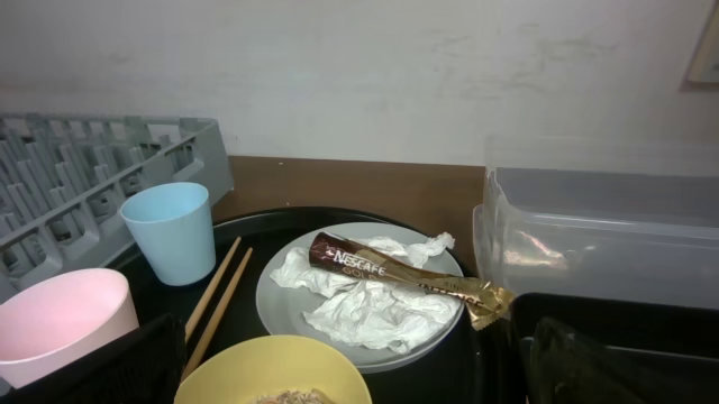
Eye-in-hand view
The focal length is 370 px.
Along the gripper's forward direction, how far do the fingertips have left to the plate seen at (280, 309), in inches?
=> approximately 7.2in
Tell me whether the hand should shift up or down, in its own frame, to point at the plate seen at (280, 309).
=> down
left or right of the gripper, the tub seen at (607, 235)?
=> right
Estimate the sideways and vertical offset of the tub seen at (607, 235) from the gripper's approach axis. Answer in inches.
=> right: 7.2in, then down: 2.4in
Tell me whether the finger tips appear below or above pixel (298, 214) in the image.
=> below
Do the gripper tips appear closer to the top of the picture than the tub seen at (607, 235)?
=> no
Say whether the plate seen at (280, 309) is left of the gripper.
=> yes
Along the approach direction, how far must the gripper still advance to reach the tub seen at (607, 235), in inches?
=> approximately 6.3in
